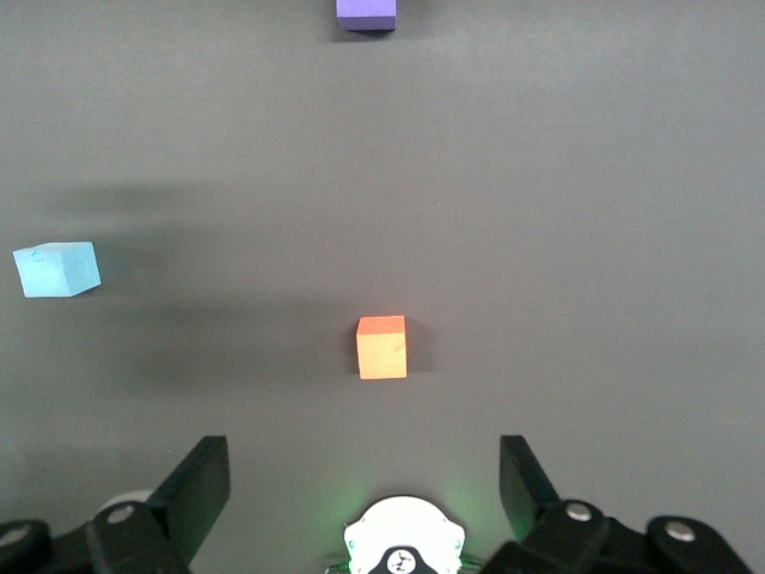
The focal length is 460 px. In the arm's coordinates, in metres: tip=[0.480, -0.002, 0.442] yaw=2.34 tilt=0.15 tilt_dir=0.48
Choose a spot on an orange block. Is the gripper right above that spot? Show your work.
Orange block: pixel (380, 335)
Where the gripper would land: (388, 242)
Offset right in the picture ≈ -0.010 m
Offset up in the picture ≈ -0.109 m
Picture right, in the arm's axes = (cos(yaw), sin(yaw)) = (cos(2.34), sin(2.34)) = (-0.696, 0.718)
Picture up, in the arm's axes = (-sin(yaw), cos(yaw)) = (-0.718, -0.696)
Move = offset right × picture right + offset up × picture up = -0.010 × (-0.696, 0.718) + (-0.109) × (-0.718, -0.696) = (0.085, 0.069) m
New position = tip + move = (0.480, -0.002) + (0.085, 0.069) = (0.565, 0.067) m
Distance to move = √(0.085² + 0.069²) = 0.109 m
Lined up (within 0.02 m)? 0.109 ≥ 0.02, so no
